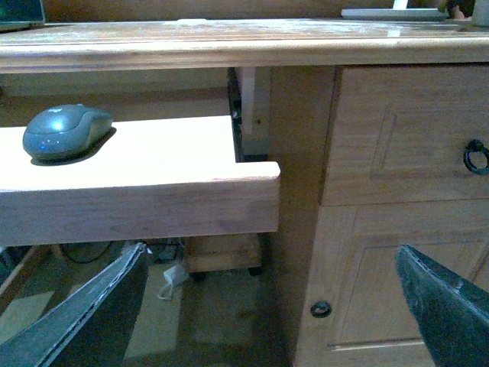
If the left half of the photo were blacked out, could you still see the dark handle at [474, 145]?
yes
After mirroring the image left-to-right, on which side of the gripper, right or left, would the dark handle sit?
left
